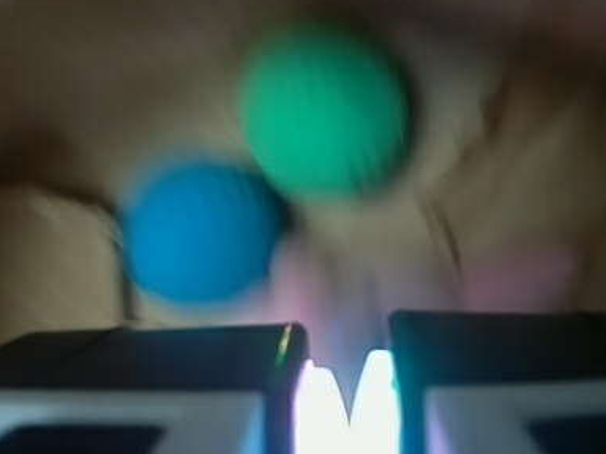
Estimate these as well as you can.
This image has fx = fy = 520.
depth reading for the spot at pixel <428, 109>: 132 mm
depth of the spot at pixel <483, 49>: 126 mm
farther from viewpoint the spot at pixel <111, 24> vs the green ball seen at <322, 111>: The spot at pixel <111, 24>
